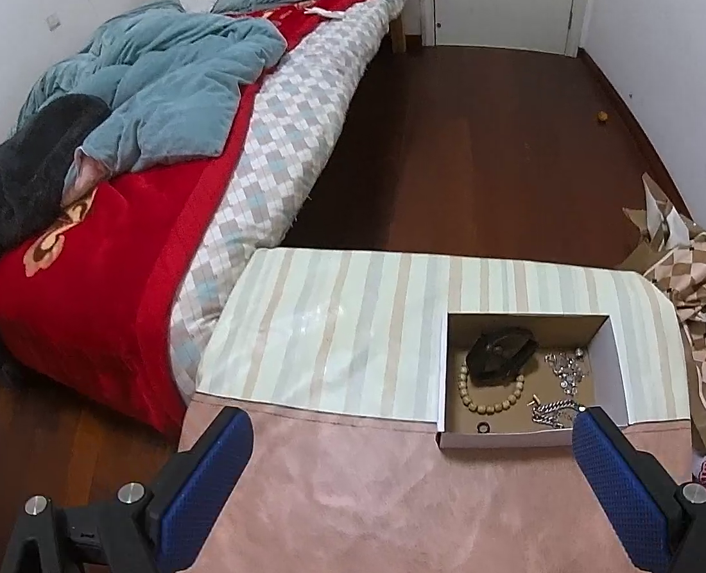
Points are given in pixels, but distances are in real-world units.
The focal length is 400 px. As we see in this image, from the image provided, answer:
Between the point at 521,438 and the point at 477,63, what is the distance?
6.799 feet

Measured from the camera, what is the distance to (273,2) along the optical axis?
1.437 meters

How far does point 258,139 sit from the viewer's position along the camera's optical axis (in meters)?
0.697

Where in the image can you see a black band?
(498, 351)

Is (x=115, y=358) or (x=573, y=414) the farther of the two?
(x=115, y=358)

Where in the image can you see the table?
[382, 534]

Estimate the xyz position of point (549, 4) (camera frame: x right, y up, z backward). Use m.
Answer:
(1.027, 1.622, -1.589)

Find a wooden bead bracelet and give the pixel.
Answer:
[491,396]

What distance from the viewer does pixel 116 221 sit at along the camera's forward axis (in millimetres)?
588

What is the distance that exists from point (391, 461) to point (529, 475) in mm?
142

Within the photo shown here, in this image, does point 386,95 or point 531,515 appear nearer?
point 531,515

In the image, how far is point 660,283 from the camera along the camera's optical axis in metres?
0.642

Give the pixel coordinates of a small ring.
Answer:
(482, 428)

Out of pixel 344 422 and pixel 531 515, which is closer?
pixel 531 515

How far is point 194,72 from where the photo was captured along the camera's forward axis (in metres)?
0.696

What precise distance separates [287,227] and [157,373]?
31.6cm

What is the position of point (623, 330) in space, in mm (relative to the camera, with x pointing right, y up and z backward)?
(328, -53, -396)

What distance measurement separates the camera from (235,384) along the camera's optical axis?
0.446 m

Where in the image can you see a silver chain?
(556, 413)

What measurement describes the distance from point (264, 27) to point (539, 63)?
1.672 meters

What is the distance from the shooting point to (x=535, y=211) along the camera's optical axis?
112.7cm

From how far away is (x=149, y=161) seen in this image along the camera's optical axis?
26.43 inches

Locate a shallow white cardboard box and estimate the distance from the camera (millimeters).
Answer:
[611,361], 328 millimeters
